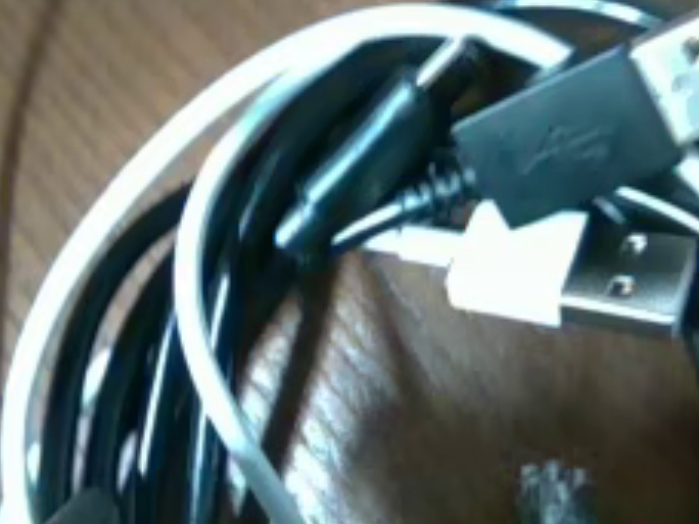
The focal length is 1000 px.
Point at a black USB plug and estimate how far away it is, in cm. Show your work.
Pixel: (599, 127)
Edges: (600, 56), (650, 175)
Apparent size = √((650 − 600)² + (175 − 56)²) = 129 px
Real size ≈ 1.3 cm
Depth = focal length × real size ÷ apparent size = 1000 × 1.3 ÷ 129 = 10.1 cm
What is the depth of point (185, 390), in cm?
12.7
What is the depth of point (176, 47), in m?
0.143
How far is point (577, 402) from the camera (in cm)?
12.0
